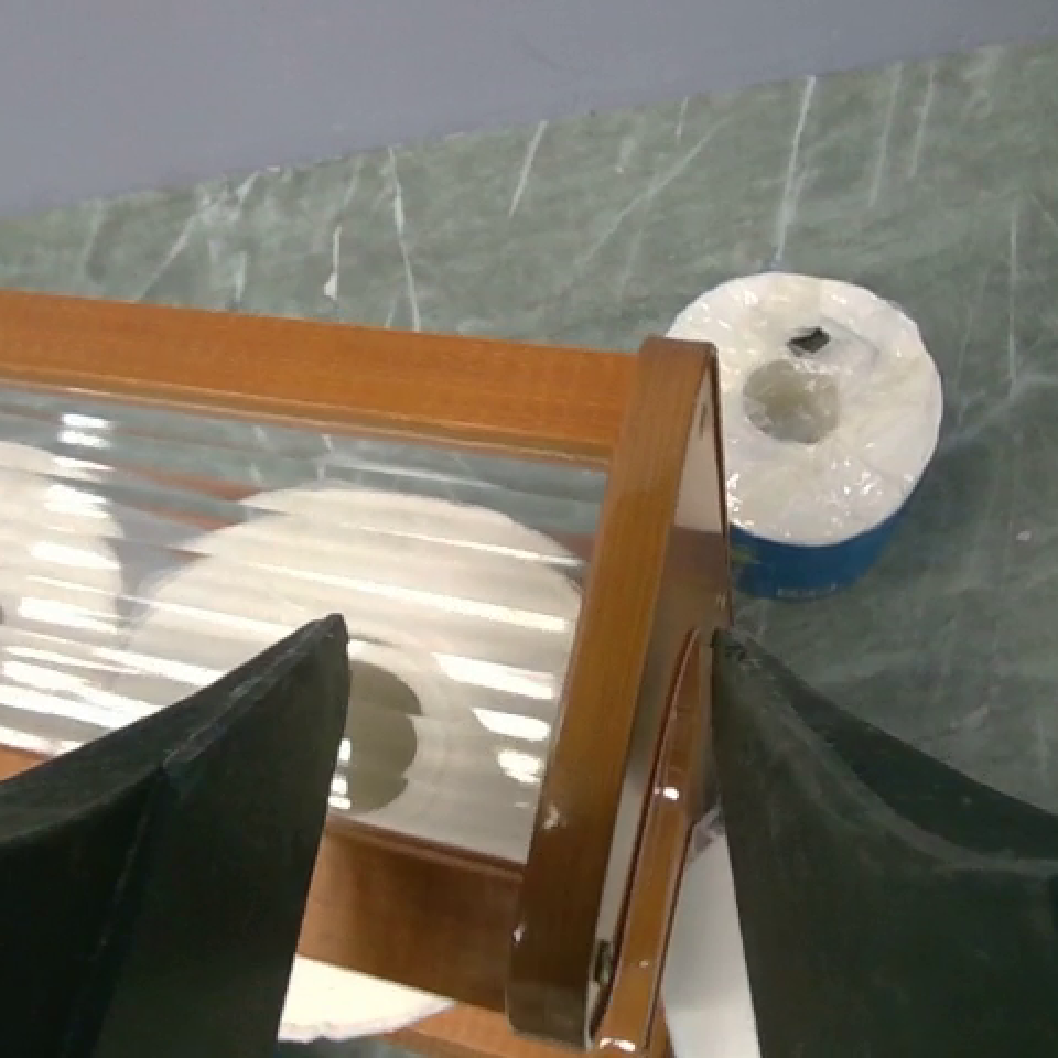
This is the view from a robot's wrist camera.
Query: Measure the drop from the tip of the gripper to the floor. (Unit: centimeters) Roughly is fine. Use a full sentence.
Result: To bring its tips level with the floor, the hand must descend 29 centimetres.
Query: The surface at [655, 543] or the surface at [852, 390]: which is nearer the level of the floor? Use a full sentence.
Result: Of the surface at [655, 543] and the surface at [852, 390], the surface at [852, 390] is lower.
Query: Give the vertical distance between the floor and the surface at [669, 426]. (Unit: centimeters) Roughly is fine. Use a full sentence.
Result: The surface at [669, 426] is 30 centimetres above the floor.
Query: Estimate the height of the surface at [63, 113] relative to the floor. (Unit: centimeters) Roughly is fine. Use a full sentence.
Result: Relative to the floor, the height of the surface at [63, 113] is 6 centimetres.
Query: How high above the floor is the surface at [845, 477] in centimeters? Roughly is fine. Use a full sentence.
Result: Relative to the floor, the height of the surface at [845, 477] is 10 centimetres.
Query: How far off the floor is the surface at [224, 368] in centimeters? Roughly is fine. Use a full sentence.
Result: Measured up from the floor, the surface at [224, 368] is at 29 centimetres.
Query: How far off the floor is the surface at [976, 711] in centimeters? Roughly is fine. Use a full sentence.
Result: Relative to the floor, the height of the surface at [976, 711] is 0 centimetres.
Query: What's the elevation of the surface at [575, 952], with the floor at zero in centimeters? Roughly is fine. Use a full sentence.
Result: The surface at [575, 952] is 31 centimetres above the floor.
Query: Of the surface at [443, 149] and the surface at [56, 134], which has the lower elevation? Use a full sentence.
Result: The one that's lower is the surface at [443, 149].
